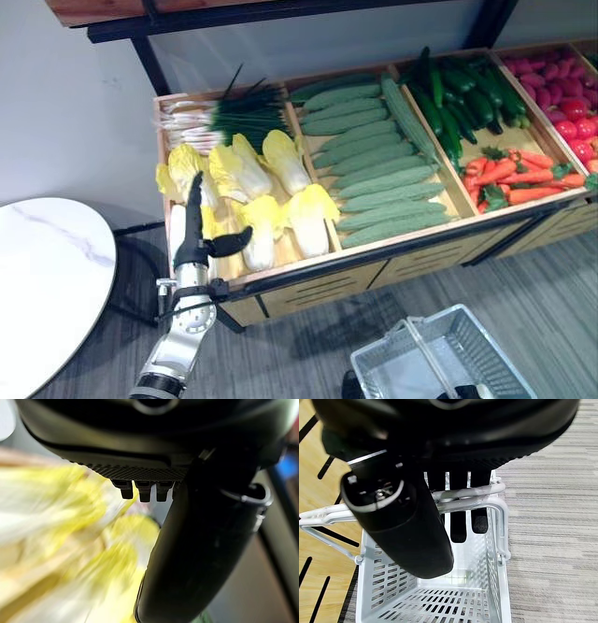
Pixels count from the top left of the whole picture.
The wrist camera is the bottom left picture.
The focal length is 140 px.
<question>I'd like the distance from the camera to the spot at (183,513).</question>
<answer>~5.4 cm</answer>
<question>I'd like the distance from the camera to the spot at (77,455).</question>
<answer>~6.2 cm</answer>
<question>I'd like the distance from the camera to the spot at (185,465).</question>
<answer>~6.3 cm</answer>
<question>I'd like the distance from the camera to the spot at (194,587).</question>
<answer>~6.1 cm</answer>
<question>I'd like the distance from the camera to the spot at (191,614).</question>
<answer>~6.8 cm</answer>
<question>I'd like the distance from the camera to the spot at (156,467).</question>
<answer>~6.8 cm</answer>
